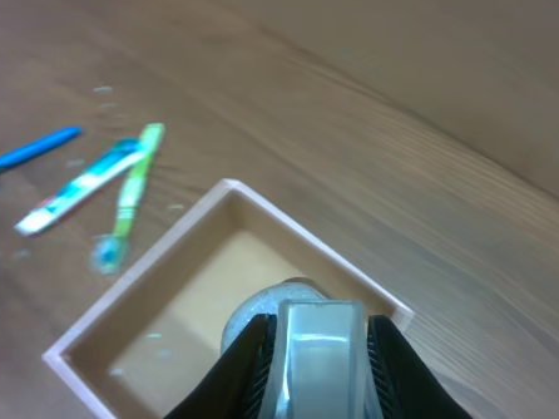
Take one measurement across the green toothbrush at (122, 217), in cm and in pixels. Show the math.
Actual size ≈ 18.9 cm
Endpoints: (101, 271), (161, 124)
Size in the image = √((161 − 101)² + (271 − 124)²) = 159 px
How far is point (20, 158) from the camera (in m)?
0.457
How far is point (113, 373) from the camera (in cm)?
36.6
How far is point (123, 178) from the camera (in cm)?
46.9
